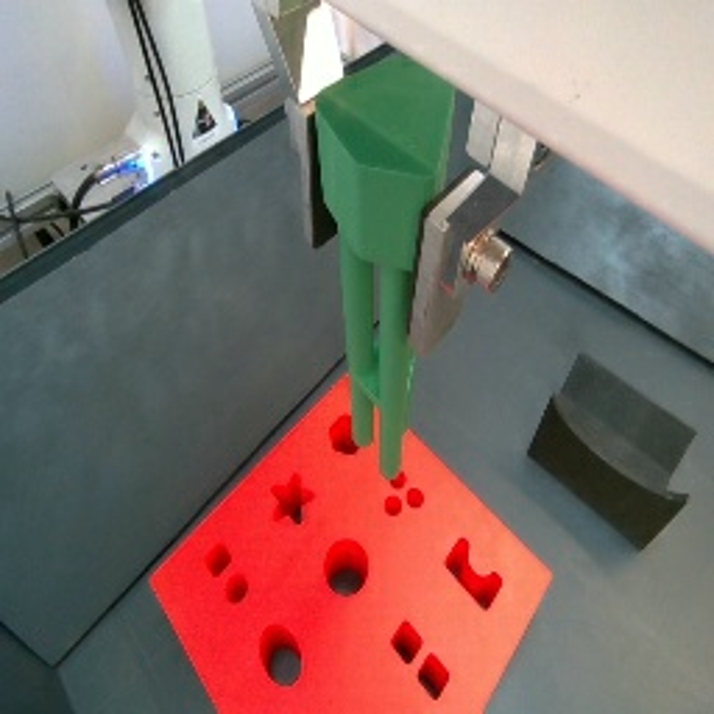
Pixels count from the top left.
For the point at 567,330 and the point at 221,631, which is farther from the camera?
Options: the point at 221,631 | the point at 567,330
the point at 567,330
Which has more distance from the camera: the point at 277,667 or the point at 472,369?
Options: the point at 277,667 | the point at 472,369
the point at 472,369
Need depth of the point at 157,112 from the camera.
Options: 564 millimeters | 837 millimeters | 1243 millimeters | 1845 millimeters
564 millimeters
